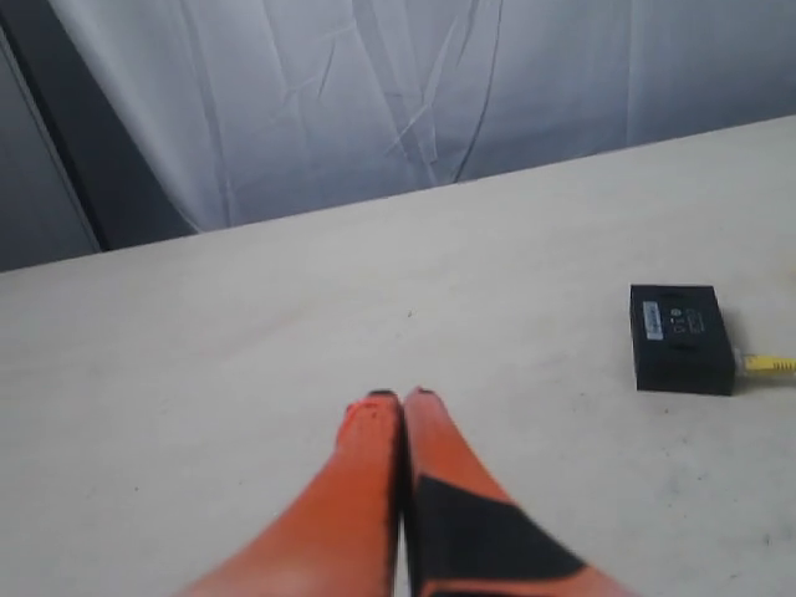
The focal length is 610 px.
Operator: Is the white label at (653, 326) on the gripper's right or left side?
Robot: Right, that's it.
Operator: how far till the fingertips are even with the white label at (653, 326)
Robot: Something like 26.1 centimetres.
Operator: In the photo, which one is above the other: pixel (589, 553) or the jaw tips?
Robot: The jaw tips appear above pixel (589, 553) in the photo.
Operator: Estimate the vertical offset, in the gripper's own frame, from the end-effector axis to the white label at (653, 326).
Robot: Shift 10.2 centimetres down.
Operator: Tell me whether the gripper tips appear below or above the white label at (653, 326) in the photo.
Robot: In the photo, the gripper tips are below the white label at (653, 326).
